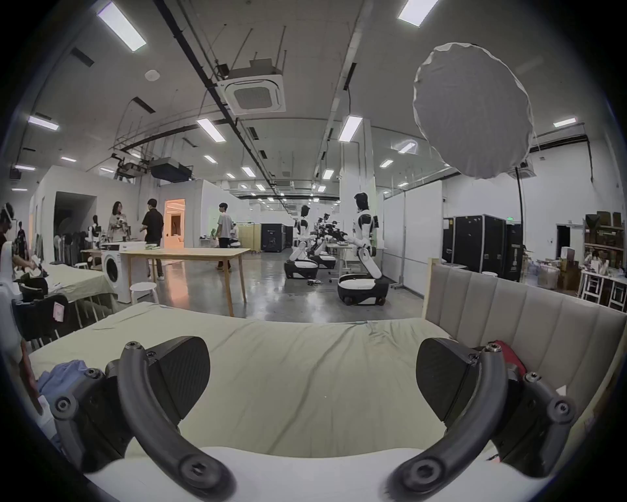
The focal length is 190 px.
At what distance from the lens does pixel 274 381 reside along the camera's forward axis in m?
0.53

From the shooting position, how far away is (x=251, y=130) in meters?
6.06

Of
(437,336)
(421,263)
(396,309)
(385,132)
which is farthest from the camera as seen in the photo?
(385,132)

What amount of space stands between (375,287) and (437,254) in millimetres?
1025

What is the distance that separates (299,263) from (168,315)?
302.8 centimetres

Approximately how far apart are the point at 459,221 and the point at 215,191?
837.4 cm

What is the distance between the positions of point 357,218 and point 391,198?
1.66 metres

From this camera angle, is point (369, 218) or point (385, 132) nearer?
point (369, 218)

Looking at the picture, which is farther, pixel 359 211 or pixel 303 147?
pixel 303 147

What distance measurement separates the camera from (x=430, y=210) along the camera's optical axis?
2.35m

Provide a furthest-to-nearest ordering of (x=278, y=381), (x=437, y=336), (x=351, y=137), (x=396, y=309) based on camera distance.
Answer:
(x=351, y=137) > (x=396, y=309) > (x=437, y=336) > (x=278, y=381)

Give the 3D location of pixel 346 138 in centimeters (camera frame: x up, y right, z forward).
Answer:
(287.5, 84.4, 410.3)

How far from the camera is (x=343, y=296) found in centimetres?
248.6

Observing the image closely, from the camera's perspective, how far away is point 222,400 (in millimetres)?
398

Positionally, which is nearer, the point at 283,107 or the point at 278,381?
the point at 278,381

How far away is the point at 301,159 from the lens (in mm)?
8092

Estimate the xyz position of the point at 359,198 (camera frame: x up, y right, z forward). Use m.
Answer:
(0.743, 0.641, 2.490)

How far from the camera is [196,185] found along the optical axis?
233.18 inches

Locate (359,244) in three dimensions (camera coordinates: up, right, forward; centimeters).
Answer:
(8.4, 59.2, 234.0)

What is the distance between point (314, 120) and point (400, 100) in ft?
9.82

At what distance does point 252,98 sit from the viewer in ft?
7.66

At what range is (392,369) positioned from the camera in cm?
57.0

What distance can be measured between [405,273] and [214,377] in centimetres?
329.8
